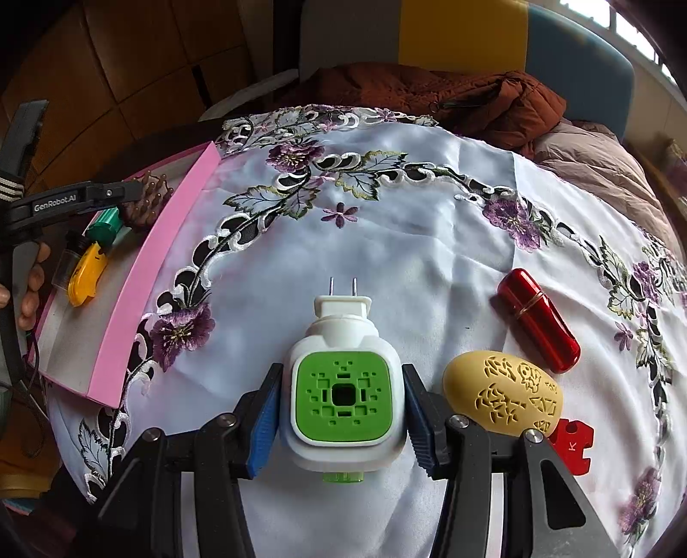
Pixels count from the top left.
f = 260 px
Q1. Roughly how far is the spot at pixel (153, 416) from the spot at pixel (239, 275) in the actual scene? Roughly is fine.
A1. 116 mm

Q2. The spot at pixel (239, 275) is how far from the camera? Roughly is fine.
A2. 174 mm

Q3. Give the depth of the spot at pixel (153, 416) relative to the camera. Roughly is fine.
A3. 127 mm

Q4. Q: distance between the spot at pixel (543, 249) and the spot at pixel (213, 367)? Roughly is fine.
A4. 255 mm

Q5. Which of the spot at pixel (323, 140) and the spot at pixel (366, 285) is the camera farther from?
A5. the spot at pixel (323, 140)

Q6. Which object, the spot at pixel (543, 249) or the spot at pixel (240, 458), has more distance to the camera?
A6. the spot at pixel (543, 249)

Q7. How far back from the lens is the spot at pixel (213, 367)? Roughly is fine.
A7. 139 mm

